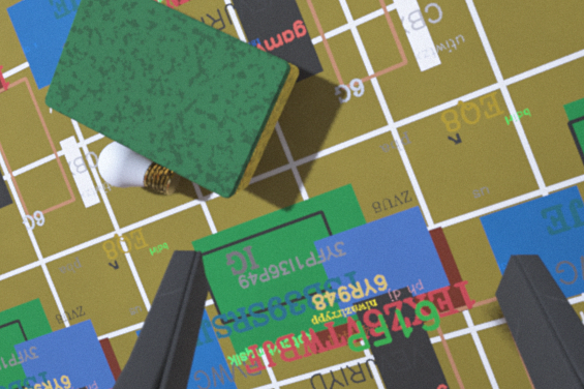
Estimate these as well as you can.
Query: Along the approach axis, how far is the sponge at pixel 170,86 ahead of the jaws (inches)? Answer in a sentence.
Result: Depth-wise, along the approach, the sponge at pixel 170,86 lies in front of the fingers by 4.3 inches.
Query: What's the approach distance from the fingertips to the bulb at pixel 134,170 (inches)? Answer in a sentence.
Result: Projected onto the approach axis, the distance from the fingertips to the bulb at pixel 134,170 comes to 3.9 inches.
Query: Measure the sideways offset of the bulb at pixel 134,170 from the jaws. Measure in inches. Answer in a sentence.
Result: Compared with the fingertips, the bulb at pixel 134,170 sits off to the side by 3.9 inches to the left.
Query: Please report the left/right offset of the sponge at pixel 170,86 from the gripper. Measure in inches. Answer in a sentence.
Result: Seen from the wrist camera, the sponge at pixel 170,86 is offset from the fingertips by 3.0 inches to the left.
